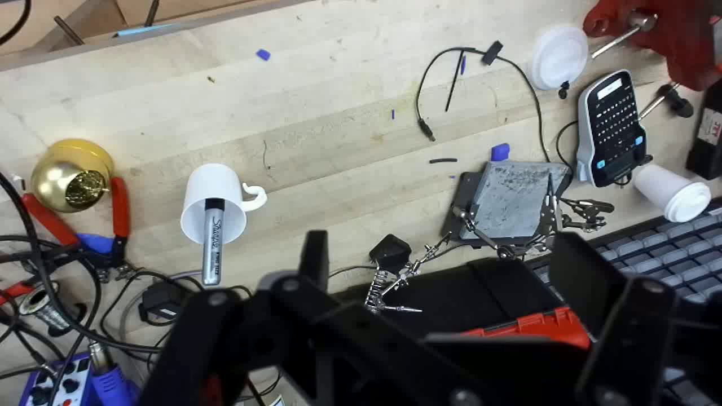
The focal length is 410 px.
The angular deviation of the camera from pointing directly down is 39°.
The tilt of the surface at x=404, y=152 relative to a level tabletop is 0°.
